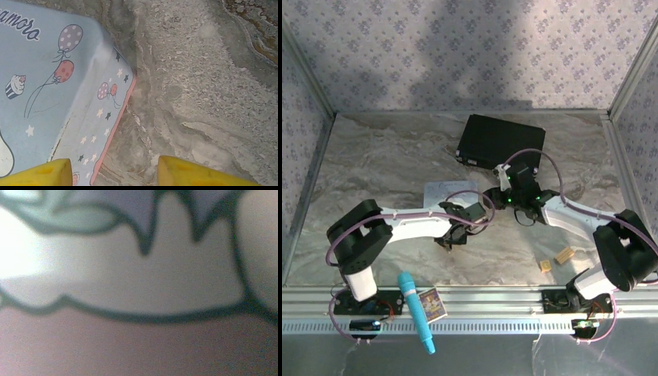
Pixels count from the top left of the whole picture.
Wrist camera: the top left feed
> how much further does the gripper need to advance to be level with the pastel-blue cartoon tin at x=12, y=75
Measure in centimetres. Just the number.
5.4
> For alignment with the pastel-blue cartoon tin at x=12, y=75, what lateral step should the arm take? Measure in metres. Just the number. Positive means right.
-0.060
